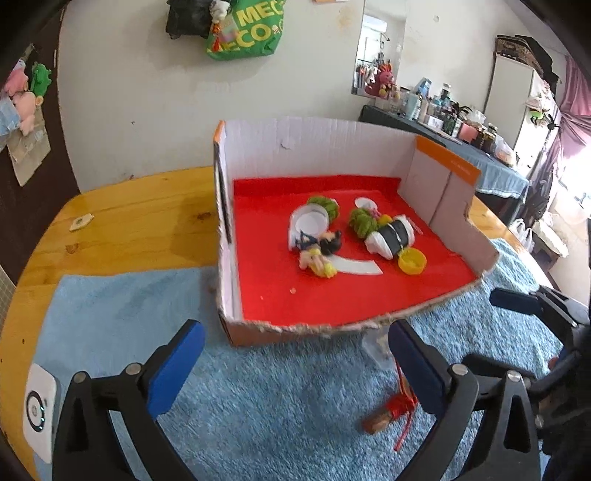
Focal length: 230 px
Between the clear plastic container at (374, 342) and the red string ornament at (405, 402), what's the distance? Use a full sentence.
In the real scene, the clear plastic container at (374, 342) and the red string ornament at (405, 402) are separated by 5.7 centimeters, point to point.
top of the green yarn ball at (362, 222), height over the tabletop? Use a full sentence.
Measured up from the tabletop, the highest point of the green yarn ball at (362, 222) is at 2.4 centimeters.
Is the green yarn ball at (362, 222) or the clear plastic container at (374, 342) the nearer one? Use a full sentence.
Between the green yarn ball at (362, 222) and the clear plastic container at (374, 342), the one that comes first in depth is the clear plastic container.
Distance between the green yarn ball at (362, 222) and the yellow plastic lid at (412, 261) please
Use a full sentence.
The green yarn ball at (362, 222) and the yellow plastic lid at (412, 261) are 6.8 centimeters apart.
